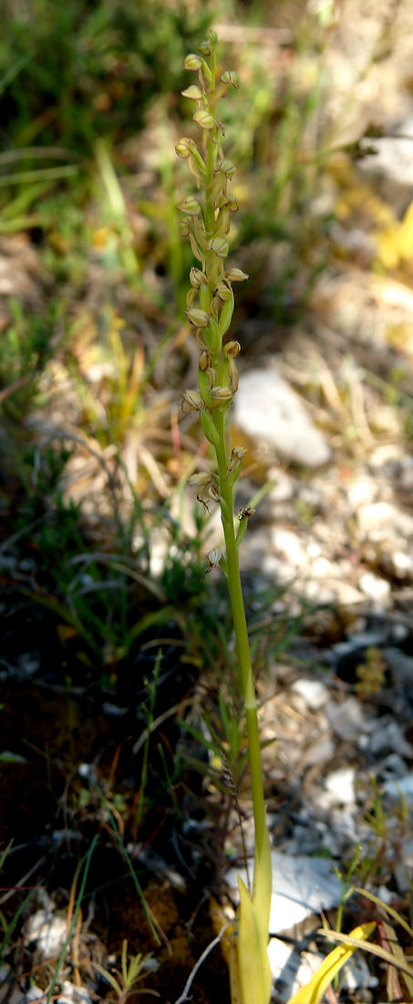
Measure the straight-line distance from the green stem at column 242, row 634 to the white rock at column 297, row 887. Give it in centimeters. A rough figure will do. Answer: 13 centimeters
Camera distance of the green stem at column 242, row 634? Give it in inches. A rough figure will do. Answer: 11 inches
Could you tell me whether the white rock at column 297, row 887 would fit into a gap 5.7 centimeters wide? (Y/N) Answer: Y
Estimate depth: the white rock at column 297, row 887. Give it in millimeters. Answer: 356 millimeters
